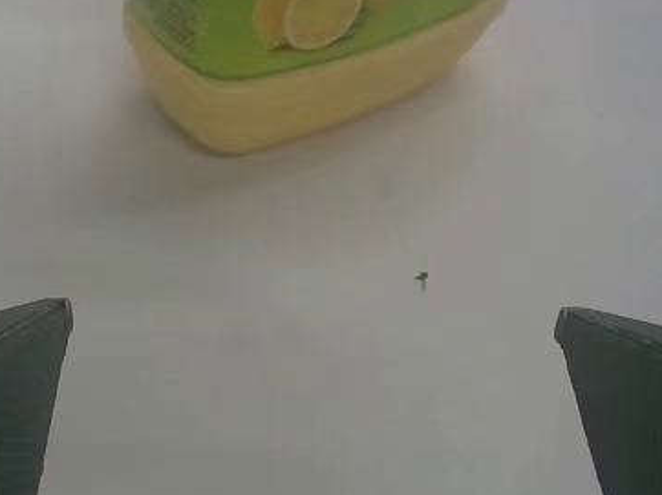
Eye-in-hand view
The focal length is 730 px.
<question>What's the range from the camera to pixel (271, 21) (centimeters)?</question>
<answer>Approximately 20.8 centimeters.</answer>
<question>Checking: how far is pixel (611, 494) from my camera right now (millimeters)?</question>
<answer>Roughly 86 millimeters from the viewpoint.</answer>
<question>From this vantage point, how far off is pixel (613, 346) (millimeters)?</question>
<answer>Looks like 92 millimeters.</answer>
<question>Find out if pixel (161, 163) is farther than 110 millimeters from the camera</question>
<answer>yes</answer>
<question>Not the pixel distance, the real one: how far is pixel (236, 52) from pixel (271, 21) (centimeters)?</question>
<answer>About 1.4 centimeters.</answer>
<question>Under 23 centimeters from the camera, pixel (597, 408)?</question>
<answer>yes</answer>
